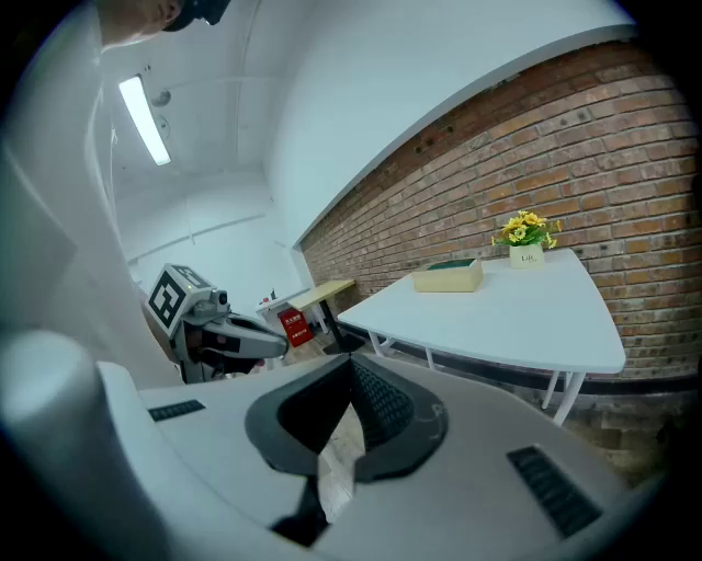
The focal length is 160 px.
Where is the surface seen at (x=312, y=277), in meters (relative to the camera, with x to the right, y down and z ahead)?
(-0.663, -0.006, 2.742)

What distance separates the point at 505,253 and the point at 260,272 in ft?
9.338

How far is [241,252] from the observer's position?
2.338 m

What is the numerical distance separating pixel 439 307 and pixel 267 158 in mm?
3204

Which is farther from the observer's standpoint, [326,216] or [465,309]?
[326,216]

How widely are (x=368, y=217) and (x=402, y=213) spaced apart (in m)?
0.310

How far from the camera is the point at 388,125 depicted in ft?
2.073

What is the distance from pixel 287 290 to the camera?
8.707ft

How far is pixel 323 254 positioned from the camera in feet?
6.816

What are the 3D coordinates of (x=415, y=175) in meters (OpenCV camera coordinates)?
(0.341, -0.551, 0.780)

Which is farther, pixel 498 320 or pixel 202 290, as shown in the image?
pixel 498 320

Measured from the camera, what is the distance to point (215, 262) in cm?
212.1

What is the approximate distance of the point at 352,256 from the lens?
154.3 cm

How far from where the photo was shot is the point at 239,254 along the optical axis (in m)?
2.320

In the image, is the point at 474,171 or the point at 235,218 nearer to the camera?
the point at 474,171

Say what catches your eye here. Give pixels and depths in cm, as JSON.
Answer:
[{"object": "holder", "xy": [448, 279], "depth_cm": 49.3}]

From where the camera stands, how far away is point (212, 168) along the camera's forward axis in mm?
1962

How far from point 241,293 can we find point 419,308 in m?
2.623
